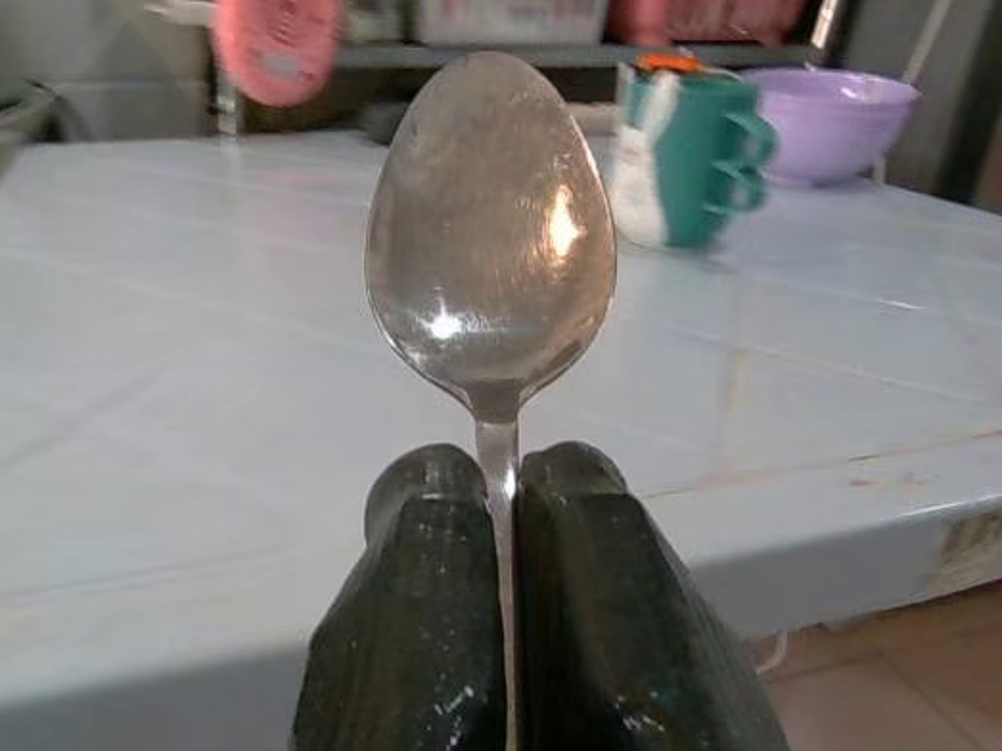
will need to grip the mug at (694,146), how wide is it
0.085 m
